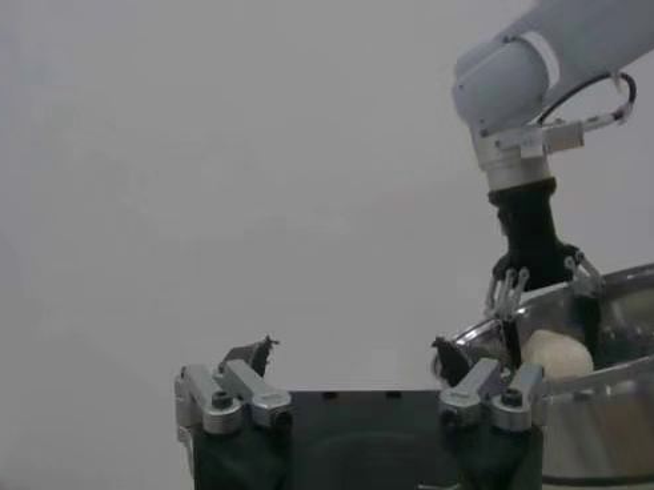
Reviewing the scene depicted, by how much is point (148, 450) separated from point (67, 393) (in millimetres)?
148

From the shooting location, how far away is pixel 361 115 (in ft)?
2.402

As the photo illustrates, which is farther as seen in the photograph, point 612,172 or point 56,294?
point 612,172

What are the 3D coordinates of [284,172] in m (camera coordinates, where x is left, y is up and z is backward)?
(0.068, 0.116, -0.707)

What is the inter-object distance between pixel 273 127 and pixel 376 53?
8.54 inches

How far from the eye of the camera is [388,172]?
0.733 metres

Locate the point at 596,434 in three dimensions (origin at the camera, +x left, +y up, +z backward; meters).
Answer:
(-0.170, -0.119, -0.272)

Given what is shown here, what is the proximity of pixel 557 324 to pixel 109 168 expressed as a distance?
0.659 m

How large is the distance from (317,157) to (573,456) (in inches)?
21.52

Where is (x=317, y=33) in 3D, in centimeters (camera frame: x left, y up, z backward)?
(1.5, 34.8, -72.8)

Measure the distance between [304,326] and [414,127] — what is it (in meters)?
0.380

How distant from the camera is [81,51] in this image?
2.198ft

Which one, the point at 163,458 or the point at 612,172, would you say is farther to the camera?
the point at 612,172

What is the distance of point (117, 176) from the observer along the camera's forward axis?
670 mm

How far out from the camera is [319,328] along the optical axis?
70.1cm

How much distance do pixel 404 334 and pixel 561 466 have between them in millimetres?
434

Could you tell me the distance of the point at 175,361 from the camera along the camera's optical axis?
67.1cm

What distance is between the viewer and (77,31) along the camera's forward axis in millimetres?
670

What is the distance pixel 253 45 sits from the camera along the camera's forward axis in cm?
71.1

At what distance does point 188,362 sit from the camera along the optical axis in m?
0.674
